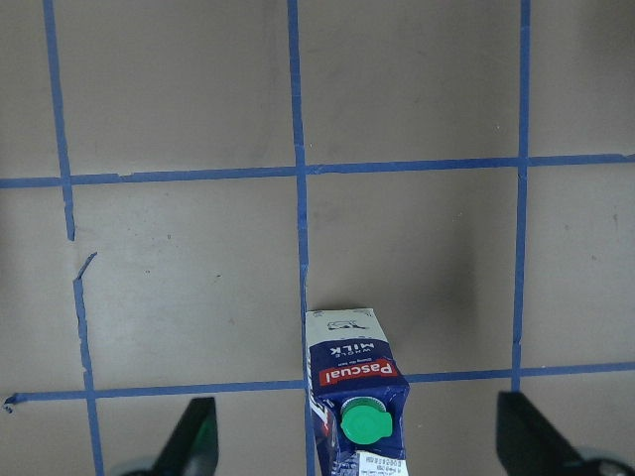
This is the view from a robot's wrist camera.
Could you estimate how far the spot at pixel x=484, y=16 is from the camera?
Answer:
About 18.5 in.
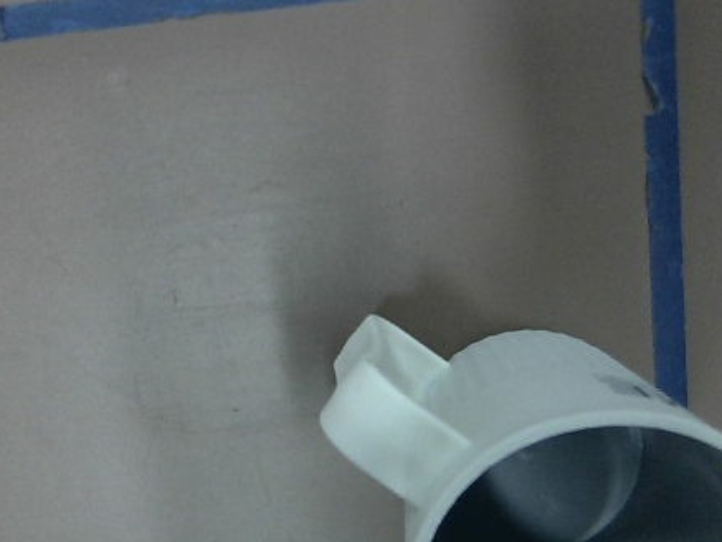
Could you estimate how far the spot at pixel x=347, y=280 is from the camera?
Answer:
About 9.3 in.
